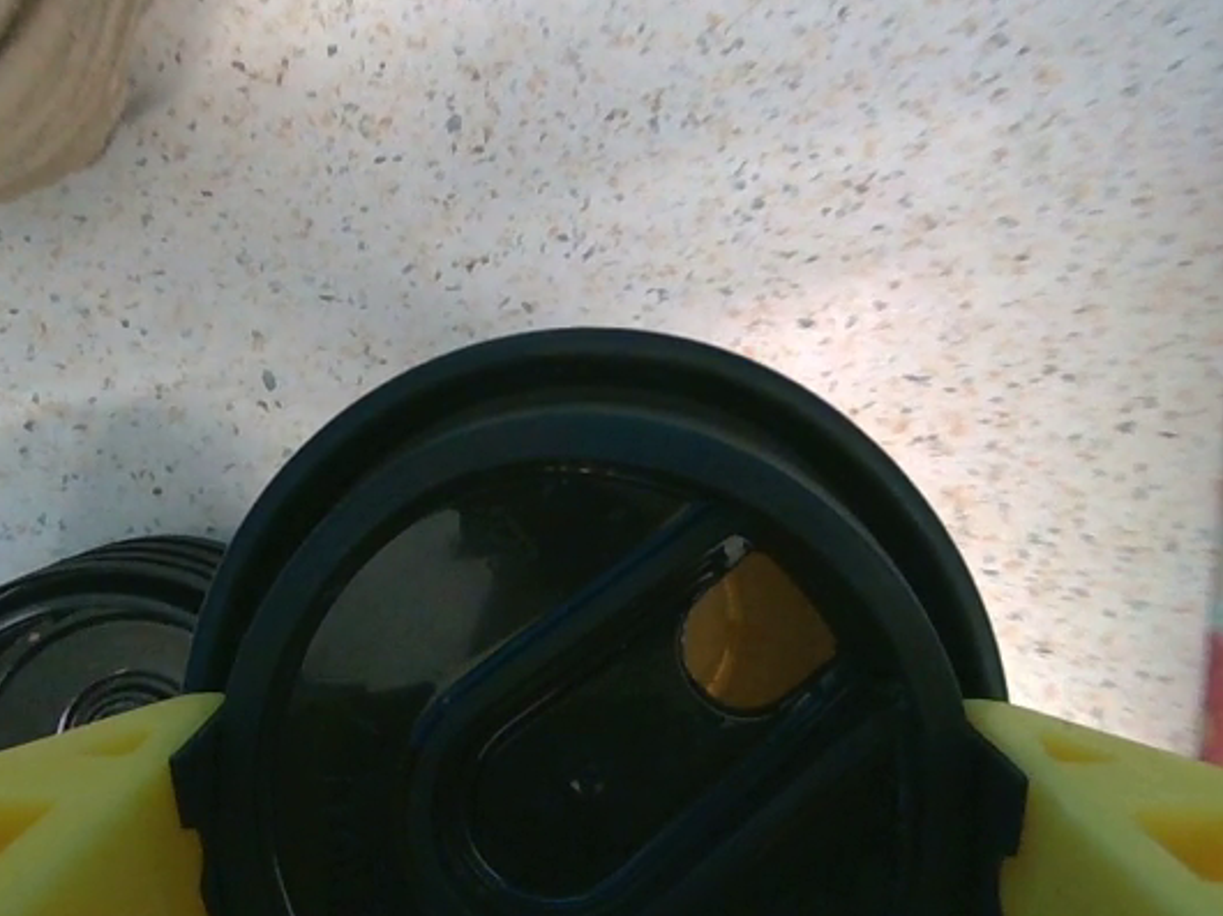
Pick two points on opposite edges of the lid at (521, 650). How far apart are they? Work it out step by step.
Actual span ≈ 8.1 cm
Opposite edges: (192, 652), (992, 649)
Span in pixels = √((992 - 192)² + (652 - 649)²) = 800 px
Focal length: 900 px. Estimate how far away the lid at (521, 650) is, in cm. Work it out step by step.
Depth = focal length · actual span / span in pixels = 900 · 8.1 / 800 = 9.1 cm
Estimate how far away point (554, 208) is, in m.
0.244
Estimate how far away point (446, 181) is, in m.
0.243
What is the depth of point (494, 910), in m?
0.086
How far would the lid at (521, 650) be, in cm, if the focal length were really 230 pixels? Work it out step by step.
Depth = focal length · actual span / span in pixels = 230 · 8.1 / 800 = 2.3 cm
